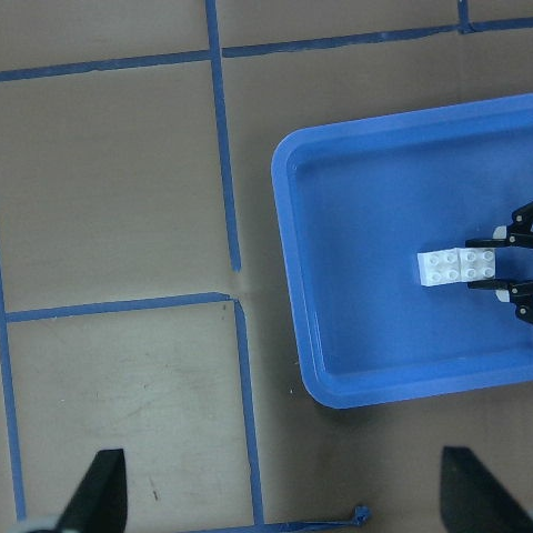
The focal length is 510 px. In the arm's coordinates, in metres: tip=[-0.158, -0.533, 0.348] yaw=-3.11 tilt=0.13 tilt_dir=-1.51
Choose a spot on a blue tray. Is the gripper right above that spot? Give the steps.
Blue tray: pixel (374, 191)
Where the gripper would land: (263, 332)
Gap right in the image ≈ 0.113 m
Gap up in the image ≈ 0.137 m
Image right, in the arm's axes = (cos(yaw), sin(yaw)) = (cos(-3.11), sin(-3.11)) = (-1.000, -0.032)
Image up, in the arm's axes = (-sin(yaw), cos(yaw)) = (0.032, -1.000)
Move = gap right × image right + gap up × image up = 0.113 × (-1.000, -0.032) + 0.137 × (0.032, -1.000) = (-0.109, -0.141) m
Target = tip + move = (-0.158, -0.533) + (-0.109, -0.141) = (-0.267, -0.674) m
Length of the move = √((-0.109)² + (-0.141)²) = 0.178 m
Lined up (within 0.02 m)? 0.178 ≥ 0.02, so no
